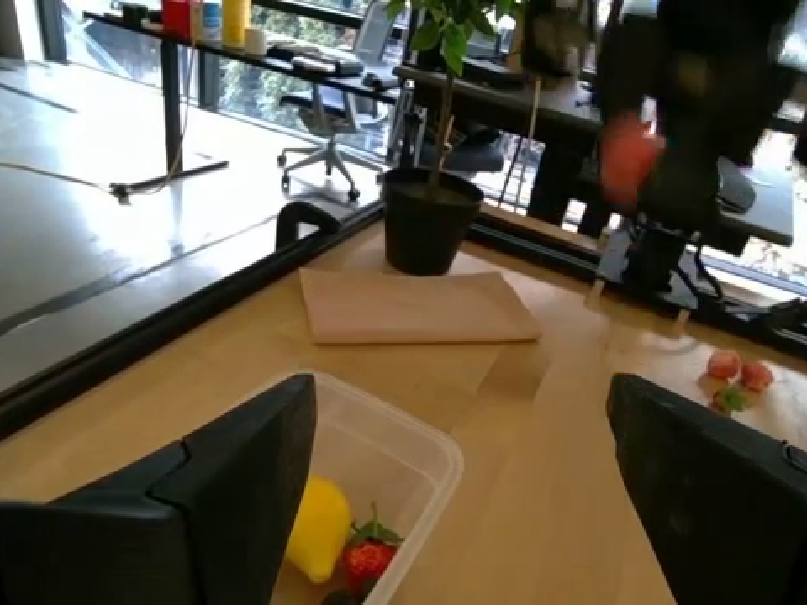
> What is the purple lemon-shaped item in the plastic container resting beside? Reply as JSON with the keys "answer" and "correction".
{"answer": "a red strawberry with a green top", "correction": "The lemon-shaped item is yellow, not purple."}
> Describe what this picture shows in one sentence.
A gripper reaches over a wooden table with a plastic container of fruit, a cloth, a potted plant and some strawberry-like items, with office desks and a chair by the windows behind.
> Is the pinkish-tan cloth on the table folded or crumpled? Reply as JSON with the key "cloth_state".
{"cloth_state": "folded"}
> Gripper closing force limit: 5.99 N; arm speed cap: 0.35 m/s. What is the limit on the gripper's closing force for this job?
The gripper's closing force is limited to 5.99 N.
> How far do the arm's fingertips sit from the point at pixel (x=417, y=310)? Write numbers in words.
Forty-four centimetres.
